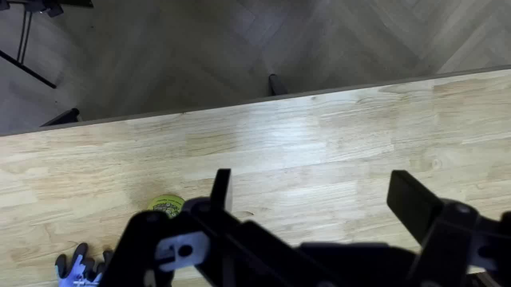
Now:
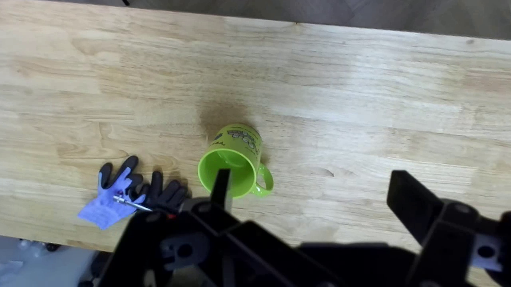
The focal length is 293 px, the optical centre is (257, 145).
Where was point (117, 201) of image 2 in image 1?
[78, 285]
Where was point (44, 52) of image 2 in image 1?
out of view
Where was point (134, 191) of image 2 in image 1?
[92, 272]
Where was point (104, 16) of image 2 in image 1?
[24, 142]
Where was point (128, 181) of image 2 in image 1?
[82, 266]
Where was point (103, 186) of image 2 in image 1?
[61, 276]
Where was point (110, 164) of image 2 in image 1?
[63, 255]
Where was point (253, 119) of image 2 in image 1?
[174, 189]
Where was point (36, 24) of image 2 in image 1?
out of view
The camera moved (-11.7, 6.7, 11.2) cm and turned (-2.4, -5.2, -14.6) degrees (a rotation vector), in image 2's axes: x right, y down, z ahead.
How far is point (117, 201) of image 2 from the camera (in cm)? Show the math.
Same point in image 1: (78, 285)
Lens distortion: small
Corrected for the turn = (78, 285) rotated by (2.4, 5.2, 14.6) degrees = (89, 221)
Parallax in x = 89 - 117 = -28 px
Pixels from centre = 89 - 257 = -168 px
Depth = (focal length * move right - pixels from centre * move ahead) / parallax = (293 * (-11.7) - (-168) * 11.2) / (-28) = (-3428.1 - (-1881.6)) / (-28) = -1546.5 / (-28) = 55.2 cm
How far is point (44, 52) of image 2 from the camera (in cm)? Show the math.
Same point in image 1: out of view, so can't triangulate
Estimated depth: about 47.0 cm
